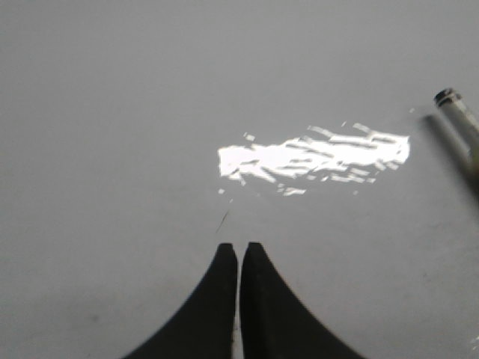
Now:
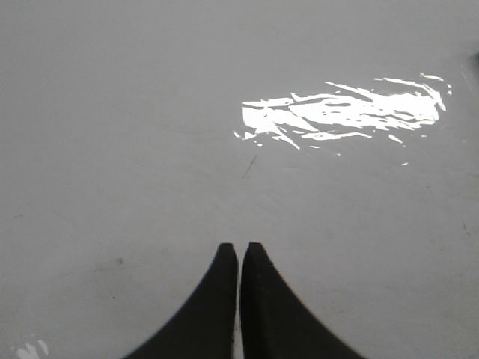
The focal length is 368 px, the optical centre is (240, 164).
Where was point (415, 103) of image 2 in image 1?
[376, 157]
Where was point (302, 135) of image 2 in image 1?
[272, 190]
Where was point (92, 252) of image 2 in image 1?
[66, 309]
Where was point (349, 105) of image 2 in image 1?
[316, 158]
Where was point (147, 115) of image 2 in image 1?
[124, 168]
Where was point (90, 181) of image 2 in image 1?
[66, 235]
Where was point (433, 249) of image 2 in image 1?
[396, 297]
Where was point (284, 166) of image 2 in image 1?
[257, 217]
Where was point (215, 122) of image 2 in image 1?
[190, 175]
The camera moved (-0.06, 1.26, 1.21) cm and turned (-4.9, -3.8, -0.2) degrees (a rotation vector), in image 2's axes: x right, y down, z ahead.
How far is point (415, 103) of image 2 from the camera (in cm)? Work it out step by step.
Match in image 1: (376, 157)
Lens distortion: small
Without the rotation = (376, 157) rotated by (4.9, 3.8, 0.2) degrees = (405, 125)
Parallax in y = 125 - 103 = 22 px
Pixels from centre = 125 - 164 = -39 px
Depth = (focal length * move down - pixels from centre * move ahead) / parallax = (368 * 1.26 - (-39) * 1.21) / 22 = (463.68 - (-47.19)) / 22 = 510.87 / 22 = 23.2 cm
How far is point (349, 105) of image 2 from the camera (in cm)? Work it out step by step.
Match in image 1: (316, 158)
Lens distortion: small
Without the rotation = (316, 158) rotated by (4.9, 3.8, 0.2) degrees = (342, 126)
Parallax in y = 126 - 105 = 21 px
Pixels from centre = 126 - 164 = -38 px
Depth = (focal length * move down - pixels from centre * move ahead) / parallax = (368 * 1.26 - (-38) * 1.21) / 21 = (463.68 - (-45.98)) / 21 = 509.66 / 21 = 24.3 cm
